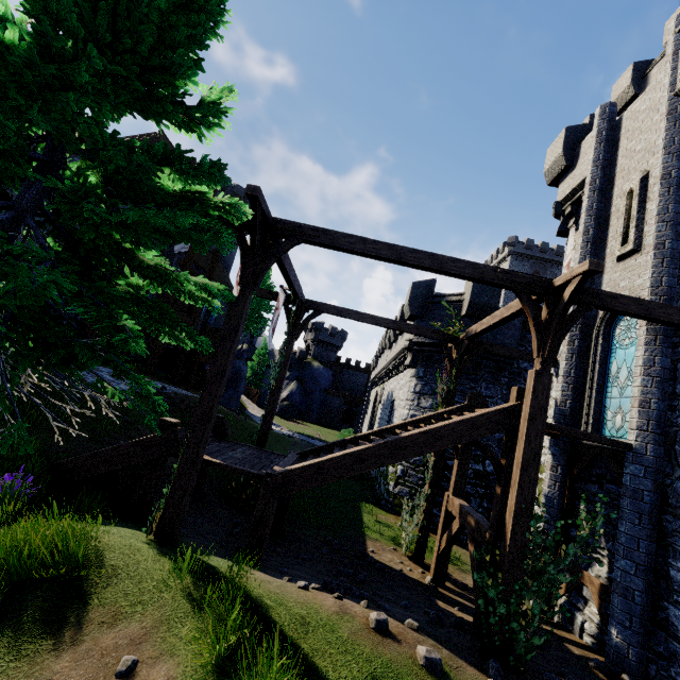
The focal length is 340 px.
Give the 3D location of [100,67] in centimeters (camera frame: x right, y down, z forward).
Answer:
(-203, -231, 289)

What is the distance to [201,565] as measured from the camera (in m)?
5.46

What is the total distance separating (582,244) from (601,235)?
66 centimetres

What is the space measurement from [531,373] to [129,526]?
8368 millimetres

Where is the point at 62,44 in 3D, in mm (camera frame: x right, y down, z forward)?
(-2241, -2387, 2742)

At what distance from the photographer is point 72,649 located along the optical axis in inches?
153

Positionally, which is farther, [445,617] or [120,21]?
[445,617]

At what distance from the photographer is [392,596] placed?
791cm

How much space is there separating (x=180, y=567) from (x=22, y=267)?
4.79m

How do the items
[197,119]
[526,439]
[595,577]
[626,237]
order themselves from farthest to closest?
[626,237]
[595,577]
[526,439]
[197,119]

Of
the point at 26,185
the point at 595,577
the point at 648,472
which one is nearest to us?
the point at 26,185

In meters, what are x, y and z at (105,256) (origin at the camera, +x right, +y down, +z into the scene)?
(-3.25, -1.16, 4.71)

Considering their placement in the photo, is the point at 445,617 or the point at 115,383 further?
the point at 115,383

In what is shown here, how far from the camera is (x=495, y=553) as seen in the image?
6418 mm

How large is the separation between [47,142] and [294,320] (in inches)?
339

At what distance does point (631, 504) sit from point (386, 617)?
601 cm

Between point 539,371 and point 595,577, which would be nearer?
point 539,371

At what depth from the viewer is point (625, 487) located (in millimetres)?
7512

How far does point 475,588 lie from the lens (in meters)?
7.39

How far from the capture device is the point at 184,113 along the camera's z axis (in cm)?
505

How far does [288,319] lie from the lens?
42.0 feet

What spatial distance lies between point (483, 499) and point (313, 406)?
42.2 metres

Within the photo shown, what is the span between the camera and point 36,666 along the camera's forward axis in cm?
371
